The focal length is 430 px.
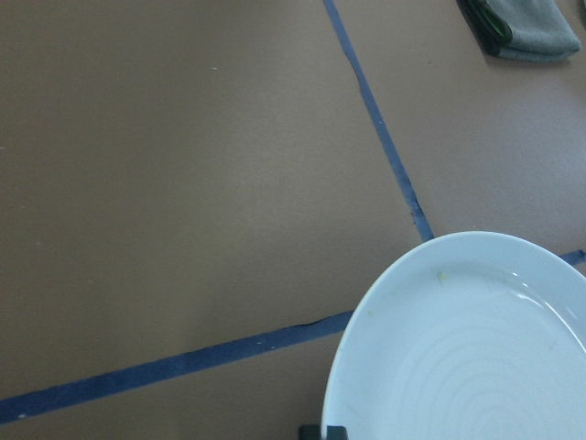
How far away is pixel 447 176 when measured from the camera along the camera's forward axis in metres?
0.31

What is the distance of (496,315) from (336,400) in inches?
4.03

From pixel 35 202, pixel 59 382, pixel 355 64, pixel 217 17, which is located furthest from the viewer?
pixel 355 64

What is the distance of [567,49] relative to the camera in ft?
1.33

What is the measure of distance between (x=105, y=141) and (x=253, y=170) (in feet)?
0.28

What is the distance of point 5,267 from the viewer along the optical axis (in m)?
0.20

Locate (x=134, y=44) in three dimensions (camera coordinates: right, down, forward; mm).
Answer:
(-103, -115, 275)

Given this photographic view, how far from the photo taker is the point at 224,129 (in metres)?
0.27

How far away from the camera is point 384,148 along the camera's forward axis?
0.30 m

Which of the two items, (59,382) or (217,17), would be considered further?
(217,17)

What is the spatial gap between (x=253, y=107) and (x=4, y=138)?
0.14 m

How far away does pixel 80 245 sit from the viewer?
215 millimetres

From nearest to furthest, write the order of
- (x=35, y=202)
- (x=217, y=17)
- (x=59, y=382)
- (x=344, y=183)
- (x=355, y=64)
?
(x=59, y=382)
(x=35, y=202)
(x=344, y=183)
(x=217, y=17)
(x=355, y=64)

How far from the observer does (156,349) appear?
20.5 cm

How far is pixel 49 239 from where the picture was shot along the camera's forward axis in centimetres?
21.2

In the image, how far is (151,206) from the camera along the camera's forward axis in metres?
0.23

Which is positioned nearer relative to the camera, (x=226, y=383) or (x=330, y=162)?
(x=226, y=383)

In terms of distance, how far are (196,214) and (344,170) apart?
0.10m

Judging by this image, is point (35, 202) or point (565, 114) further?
point (565, 114)

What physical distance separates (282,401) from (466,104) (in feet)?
0.89

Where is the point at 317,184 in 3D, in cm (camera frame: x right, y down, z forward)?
(1.5, -2.4, 27.2)

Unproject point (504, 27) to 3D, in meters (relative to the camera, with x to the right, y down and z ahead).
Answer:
(0.187, -0.172, 0.375)

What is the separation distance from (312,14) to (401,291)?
0.24 meters
